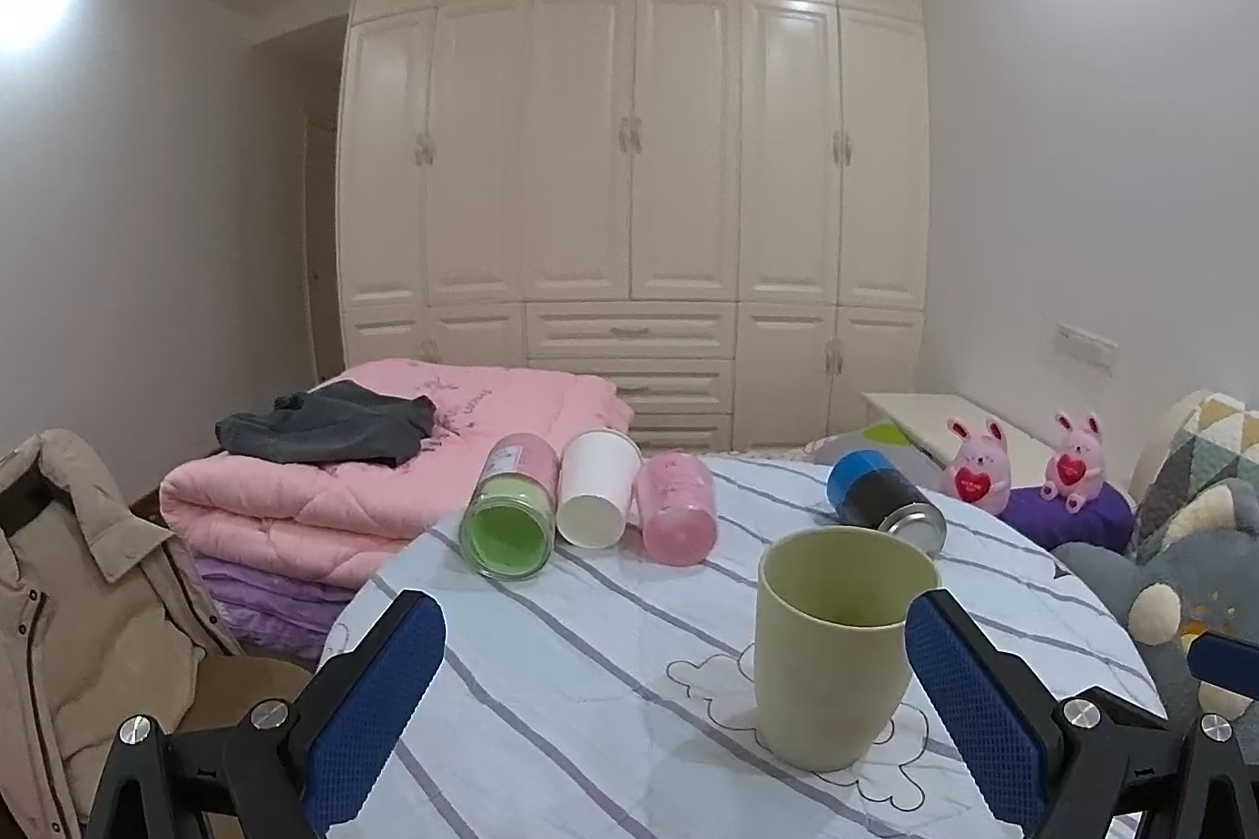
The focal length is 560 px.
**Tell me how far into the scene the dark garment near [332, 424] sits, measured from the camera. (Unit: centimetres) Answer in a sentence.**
The camera is separated from the dark garment near [332, 424] by 97.9 centimetres.

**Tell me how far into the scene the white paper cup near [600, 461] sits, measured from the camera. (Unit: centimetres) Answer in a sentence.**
The camera is separated from the white paper cup near [600, 461] by 44.3 centimetres.

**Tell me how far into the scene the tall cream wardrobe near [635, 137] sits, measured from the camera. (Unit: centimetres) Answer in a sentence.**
The camera is separated from the tall cream wardrobe near [635, 137] by 182.9 centimetres.

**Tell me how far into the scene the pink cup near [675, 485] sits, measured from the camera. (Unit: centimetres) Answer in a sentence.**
The camera is separated from the pink cup near [675, 485] by 40.7 centimetres.

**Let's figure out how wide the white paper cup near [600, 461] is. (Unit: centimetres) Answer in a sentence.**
In reality, the white paper cup near [600, 461] is 5.7 centimetres wide.

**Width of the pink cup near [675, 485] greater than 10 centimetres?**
no

